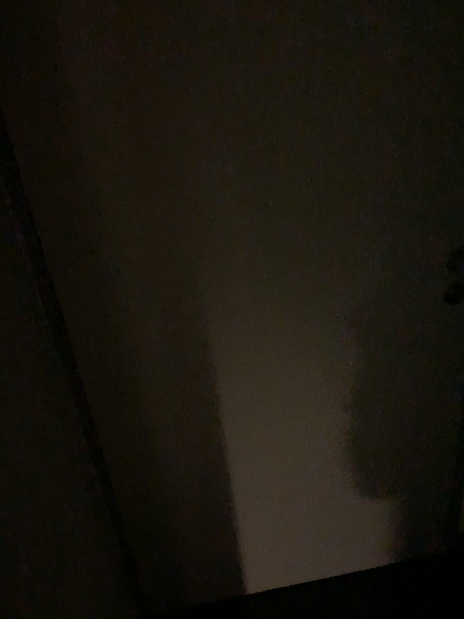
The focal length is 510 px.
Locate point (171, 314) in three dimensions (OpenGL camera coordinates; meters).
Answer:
(-0.13, -0.03, -1.11)

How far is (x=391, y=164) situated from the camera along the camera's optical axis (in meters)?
1.04

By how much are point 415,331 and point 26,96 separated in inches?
37.3

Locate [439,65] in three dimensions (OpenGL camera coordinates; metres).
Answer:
(0.39, 0.44, -0.96)

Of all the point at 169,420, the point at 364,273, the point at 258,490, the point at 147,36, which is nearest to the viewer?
the point at 147,36

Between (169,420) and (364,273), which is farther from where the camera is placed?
(169,420)

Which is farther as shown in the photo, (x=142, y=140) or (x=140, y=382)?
(x=140, y=382)

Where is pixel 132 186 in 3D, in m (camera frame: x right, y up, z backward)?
(-0.19, 0.22, -0.98)

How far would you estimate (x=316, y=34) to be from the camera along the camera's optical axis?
2.99ft

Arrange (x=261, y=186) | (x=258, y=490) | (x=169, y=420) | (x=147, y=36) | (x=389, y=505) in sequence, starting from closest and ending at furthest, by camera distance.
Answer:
(x=147, y=36) → (x=261, y=186) → (x=169, y=420) → (x=258, y=490) → (x=389, y=505)

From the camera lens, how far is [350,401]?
1289 mm

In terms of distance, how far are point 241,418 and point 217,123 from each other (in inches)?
27.4

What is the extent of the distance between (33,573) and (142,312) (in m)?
0.51

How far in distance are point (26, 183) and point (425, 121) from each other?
77 cm

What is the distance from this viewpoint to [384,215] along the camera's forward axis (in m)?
1.08

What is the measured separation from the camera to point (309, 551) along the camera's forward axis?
152 centimetres

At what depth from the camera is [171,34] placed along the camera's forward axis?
0.87 meters

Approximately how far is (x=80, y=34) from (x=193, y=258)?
0.45 m

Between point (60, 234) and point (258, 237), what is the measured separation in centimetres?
39

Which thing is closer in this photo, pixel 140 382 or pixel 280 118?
pixel 280 118

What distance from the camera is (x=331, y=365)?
123 centimetres

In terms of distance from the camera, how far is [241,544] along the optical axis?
1474mm

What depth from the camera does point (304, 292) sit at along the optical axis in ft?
3.71
